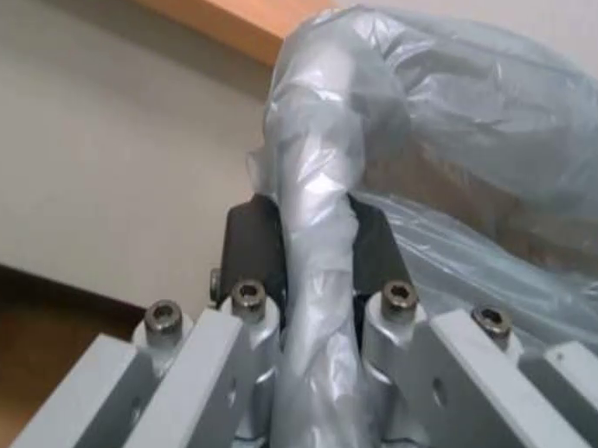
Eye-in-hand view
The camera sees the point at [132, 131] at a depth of 22.1 centimeters.
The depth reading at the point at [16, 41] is 19.1 centimeters.
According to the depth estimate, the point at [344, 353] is 9.9 centimeters from the camera.
